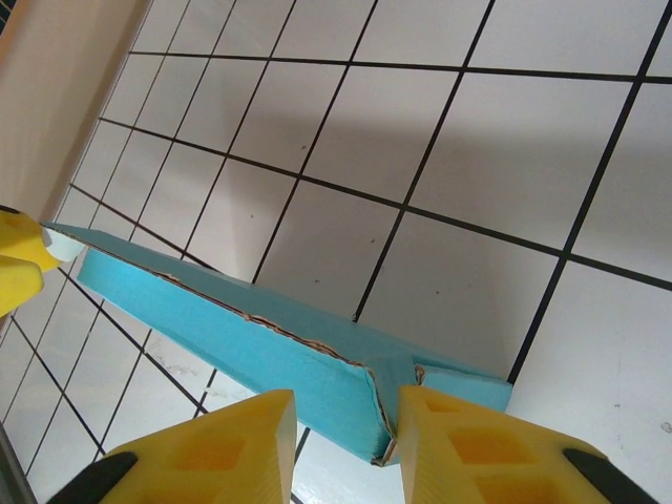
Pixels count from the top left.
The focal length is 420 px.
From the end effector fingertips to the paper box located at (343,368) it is twenty-four millimetres.
